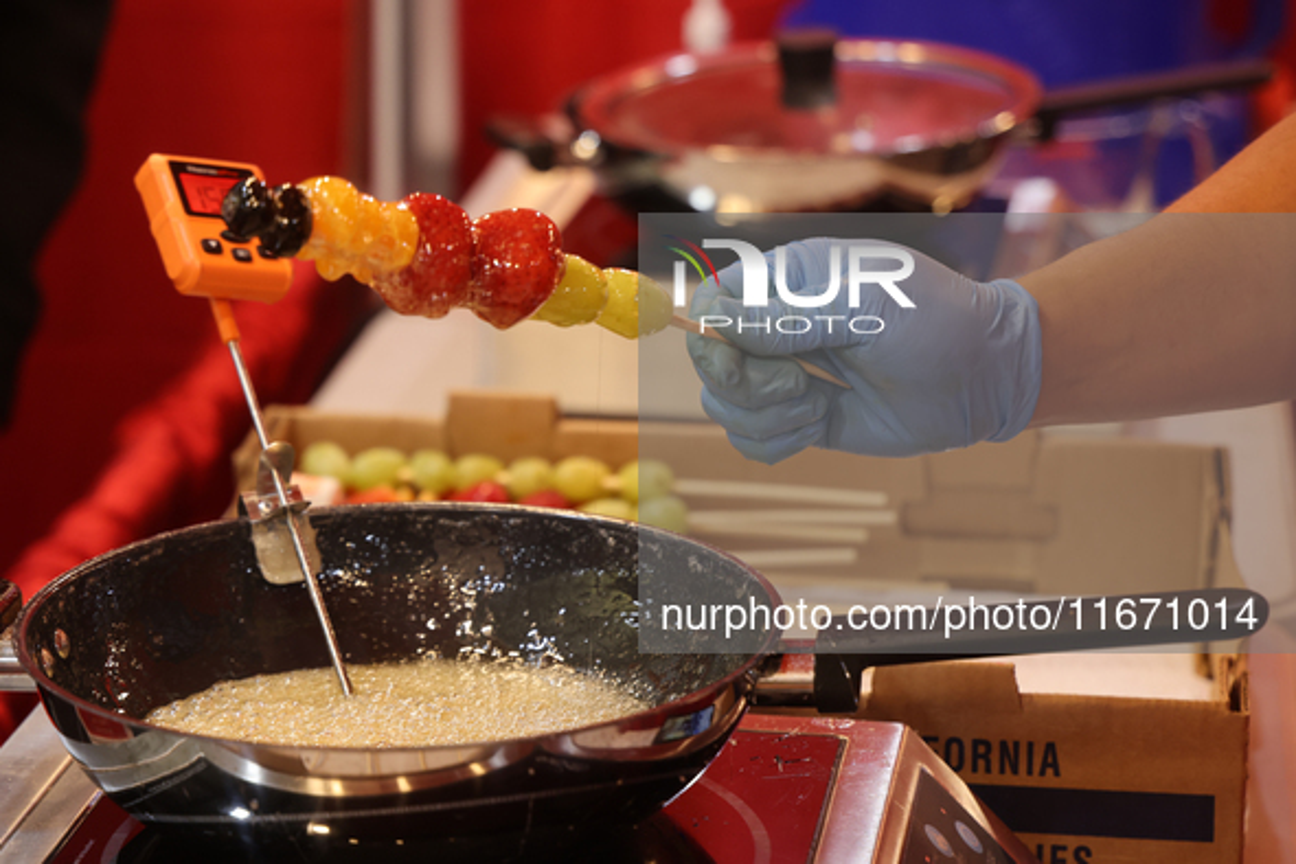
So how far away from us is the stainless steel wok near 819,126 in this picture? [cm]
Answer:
132.1
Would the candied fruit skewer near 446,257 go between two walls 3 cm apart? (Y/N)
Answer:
N
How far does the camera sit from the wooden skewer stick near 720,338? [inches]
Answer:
31.4
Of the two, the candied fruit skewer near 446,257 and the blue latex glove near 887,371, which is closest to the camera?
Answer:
candied fruit skewer
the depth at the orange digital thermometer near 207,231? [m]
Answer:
0.701
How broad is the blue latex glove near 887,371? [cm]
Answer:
9.1
